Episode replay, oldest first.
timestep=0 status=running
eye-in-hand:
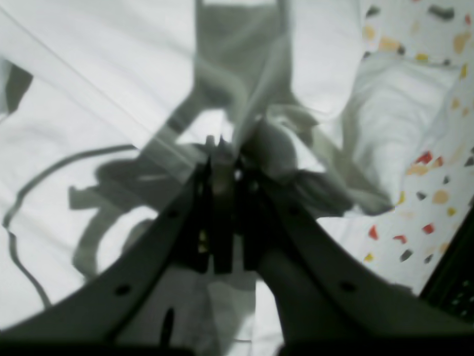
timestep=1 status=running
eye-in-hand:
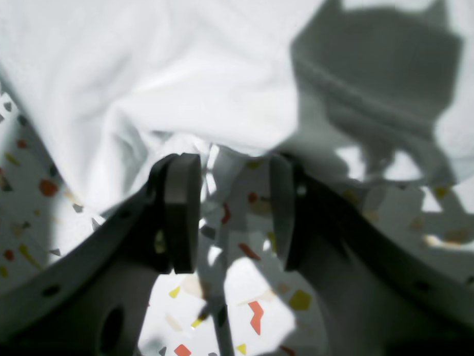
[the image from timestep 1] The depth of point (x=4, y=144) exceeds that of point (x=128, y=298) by 5 inches.
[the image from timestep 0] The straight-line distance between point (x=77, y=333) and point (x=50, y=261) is 6 inches.
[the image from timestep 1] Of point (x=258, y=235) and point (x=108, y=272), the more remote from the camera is point (x=258, y=235).
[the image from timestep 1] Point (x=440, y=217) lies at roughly 6 inches from the camera.
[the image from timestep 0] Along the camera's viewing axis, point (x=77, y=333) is 2 inches out.
